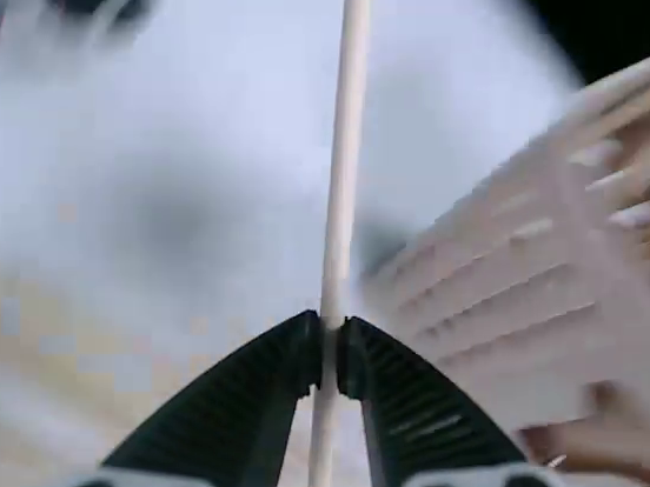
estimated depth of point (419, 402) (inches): 3.9
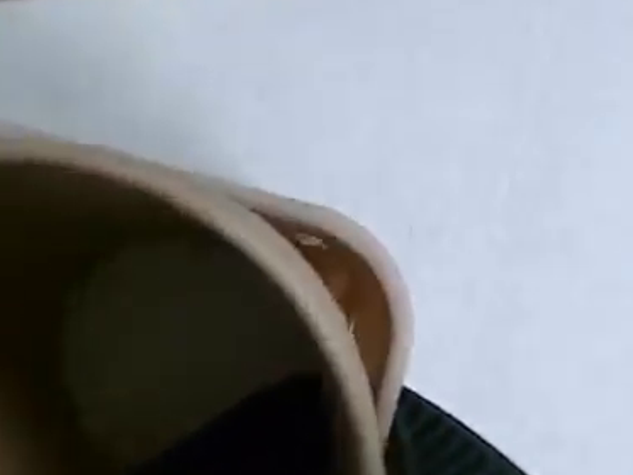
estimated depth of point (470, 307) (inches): 10.5
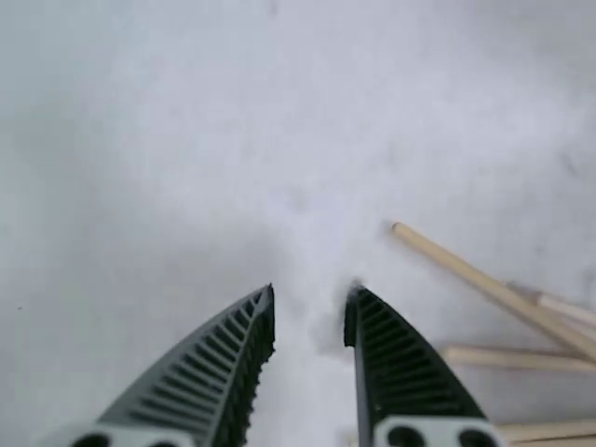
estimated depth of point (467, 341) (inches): 6.3
